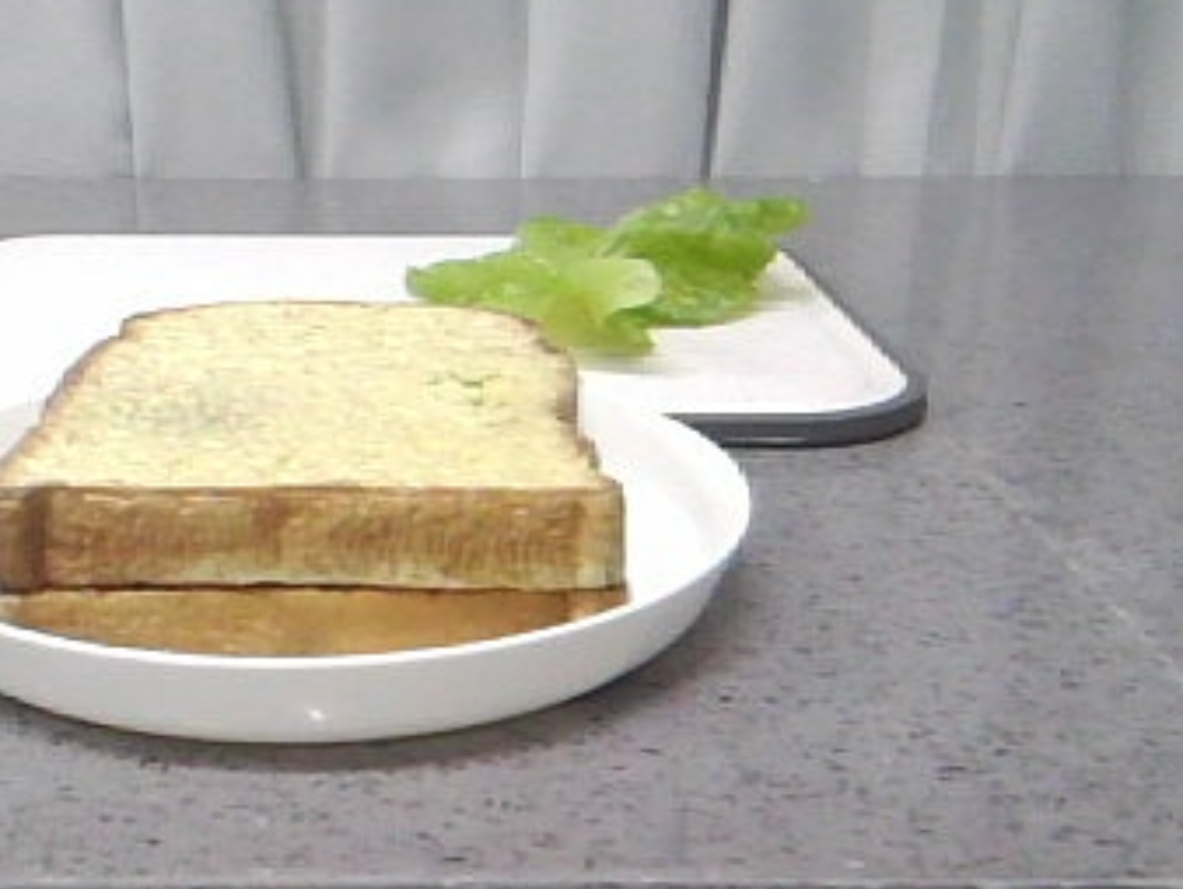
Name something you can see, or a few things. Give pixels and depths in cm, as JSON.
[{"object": "green lettuce leaf", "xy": [691, 253], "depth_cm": 54.7}]
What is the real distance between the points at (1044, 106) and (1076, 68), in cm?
2.1
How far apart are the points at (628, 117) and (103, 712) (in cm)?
62.6
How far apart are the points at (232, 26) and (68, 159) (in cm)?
10.4
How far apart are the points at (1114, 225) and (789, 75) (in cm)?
19.4
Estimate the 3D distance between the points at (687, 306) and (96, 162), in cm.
40.0
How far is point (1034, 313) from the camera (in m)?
0.87
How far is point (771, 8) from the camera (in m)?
0.81
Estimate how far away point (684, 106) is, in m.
0.83
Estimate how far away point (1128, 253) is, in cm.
89.1
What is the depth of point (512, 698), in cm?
29.3
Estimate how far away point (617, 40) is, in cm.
81.7
